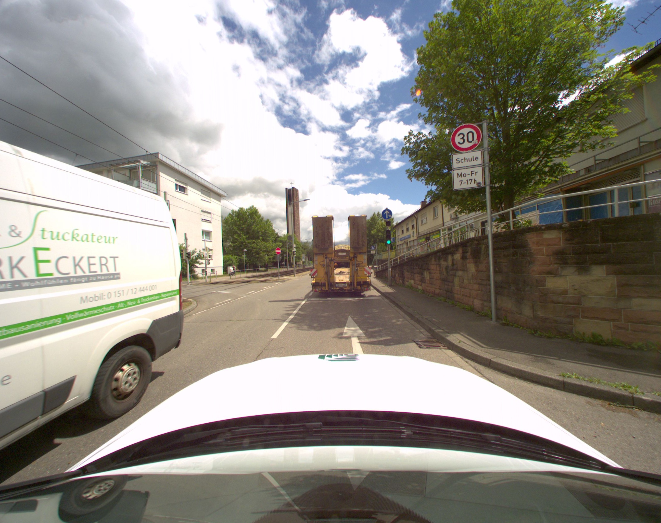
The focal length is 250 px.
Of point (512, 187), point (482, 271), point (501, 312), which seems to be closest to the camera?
point (501, 312)

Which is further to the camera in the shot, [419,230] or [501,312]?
[419,230]

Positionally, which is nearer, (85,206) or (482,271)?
(85,206)

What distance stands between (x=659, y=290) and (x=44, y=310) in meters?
6.73

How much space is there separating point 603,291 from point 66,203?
6549 millimetres

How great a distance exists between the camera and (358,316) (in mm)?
6927

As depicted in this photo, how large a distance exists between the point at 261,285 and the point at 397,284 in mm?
9229

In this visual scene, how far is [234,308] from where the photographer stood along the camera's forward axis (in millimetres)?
8595

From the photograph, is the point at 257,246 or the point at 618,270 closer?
the point at 618,270

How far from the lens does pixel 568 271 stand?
3.99 metres

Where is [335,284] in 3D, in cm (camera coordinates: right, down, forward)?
(4, 103, 1050)

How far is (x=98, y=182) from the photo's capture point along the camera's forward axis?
96.2 inches

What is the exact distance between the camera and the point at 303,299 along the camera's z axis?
33.1 ft

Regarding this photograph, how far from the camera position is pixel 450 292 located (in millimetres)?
7533

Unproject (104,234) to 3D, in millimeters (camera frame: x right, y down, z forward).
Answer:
(-2251, -251, 2415)

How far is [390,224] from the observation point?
69016 millimetres

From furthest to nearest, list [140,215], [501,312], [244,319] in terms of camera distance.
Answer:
[244,319] > [501,312] > [140,215]

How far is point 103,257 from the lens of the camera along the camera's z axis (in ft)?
7.76

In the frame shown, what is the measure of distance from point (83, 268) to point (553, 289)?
20.2 ft

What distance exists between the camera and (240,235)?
47019 mm

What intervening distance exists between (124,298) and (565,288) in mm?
6078

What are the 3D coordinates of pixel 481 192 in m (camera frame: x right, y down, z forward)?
(5.01, -2.28, 8.48)

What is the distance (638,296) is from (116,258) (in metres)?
6.55
